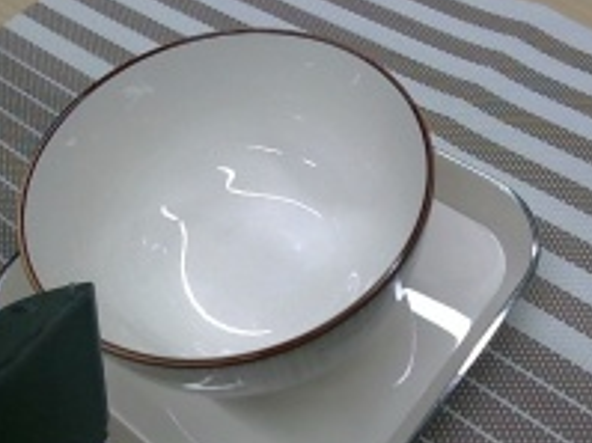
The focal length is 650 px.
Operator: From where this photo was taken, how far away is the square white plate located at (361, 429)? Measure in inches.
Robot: 7.9
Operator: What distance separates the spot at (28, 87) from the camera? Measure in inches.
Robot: 12.4
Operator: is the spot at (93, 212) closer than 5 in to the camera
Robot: no
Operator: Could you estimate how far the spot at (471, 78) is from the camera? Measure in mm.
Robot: 284
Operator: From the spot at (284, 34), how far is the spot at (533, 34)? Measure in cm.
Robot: 14.4
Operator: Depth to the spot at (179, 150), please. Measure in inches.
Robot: 8.6
